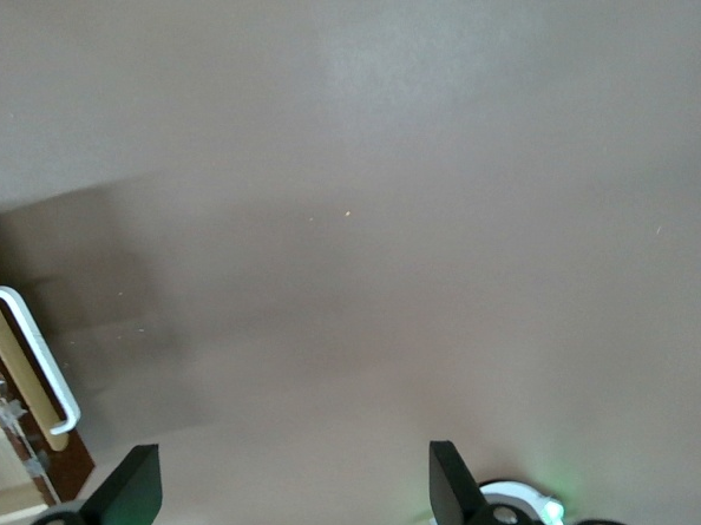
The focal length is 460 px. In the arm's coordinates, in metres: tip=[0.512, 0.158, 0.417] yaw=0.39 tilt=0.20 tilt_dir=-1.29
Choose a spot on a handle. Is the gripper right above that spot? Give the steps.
Handle: pixel (18, 307)
Spot straight below the gripper: (320, 228)
Error right in the image ≈ -0.293 m
Error up in the image ≈ -0.044 m
Image right, in the arm's axes = (cos(yaw), sin(yaw)) = (cos(0.39), sin(0.39)) = (0.925, 0.380)
Image up, in the arm's axes = (-sin(yaw), cos(yaw)) = (-0.380, 0.925)
Move = error right × image right + error up × image up = -0.293 × (0.925, 0.380) + (-0.044) × (-0.380, 0.925) = (-0.254, -0.152) m
New position = tip + move = (0.512, 0.158) + (-0.254, -0.152) = (0.258, 0.006) m
Length of the move = √((-0.254)² + (-0.152)²) = 0.296 m
Lined up (within 0.02 m)? 0.296 ≥ 0.02, so no
